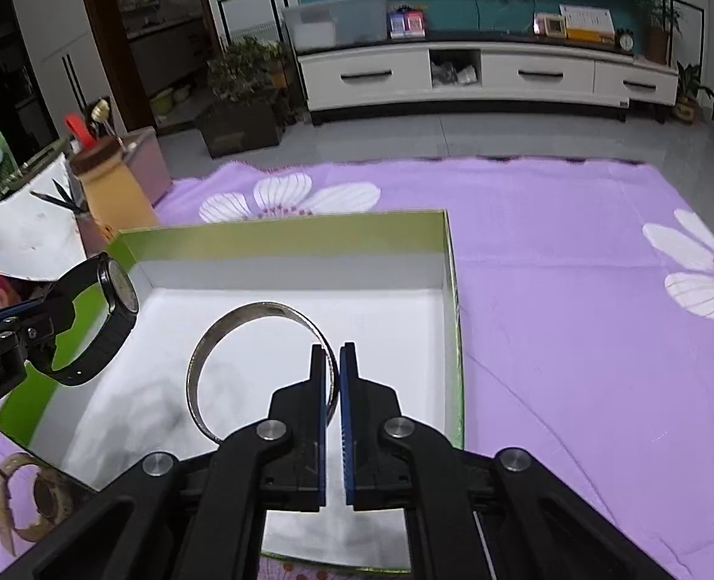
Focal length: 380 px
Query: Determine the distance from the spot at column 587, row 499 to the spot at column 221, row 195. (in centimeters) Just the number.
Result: 48.5
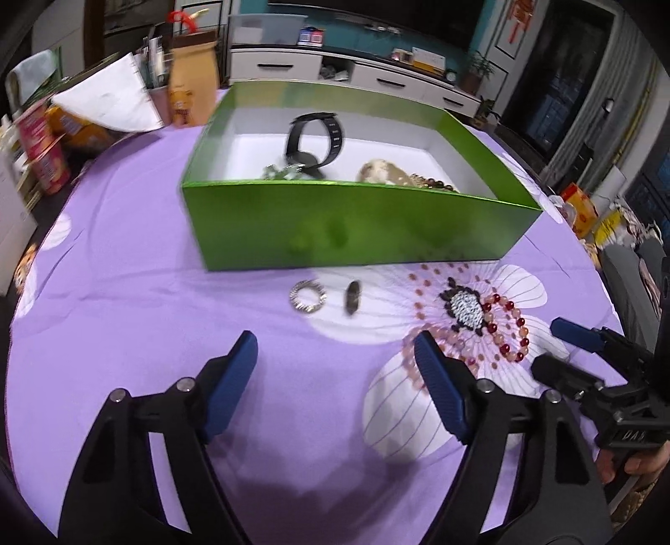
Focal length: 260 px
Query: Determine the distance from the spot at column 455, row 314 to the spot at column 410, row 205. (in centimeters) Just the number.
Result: 9.5
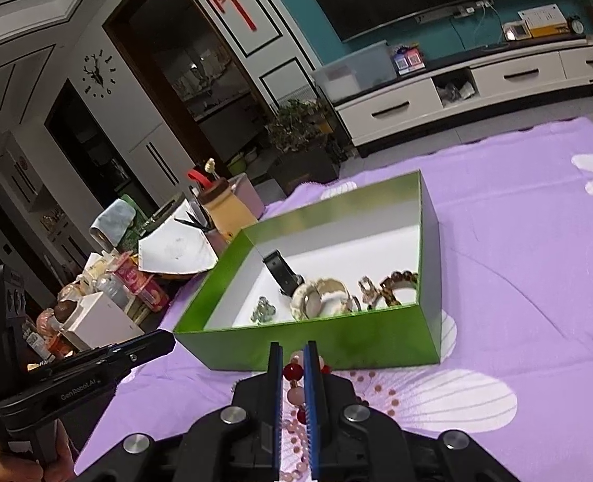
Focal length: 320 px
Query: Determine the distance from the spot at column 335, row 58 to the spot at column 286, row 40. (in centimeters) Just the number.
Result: 34.9
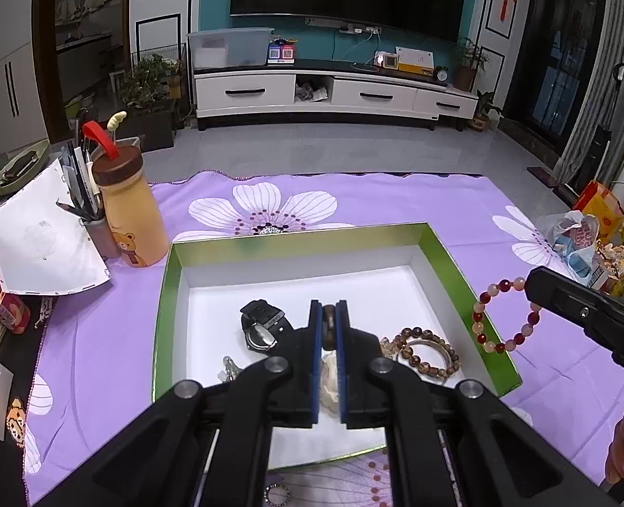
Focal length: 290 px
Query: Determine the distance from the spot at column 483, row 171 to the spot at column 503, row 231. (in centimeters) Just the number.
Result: 143.6
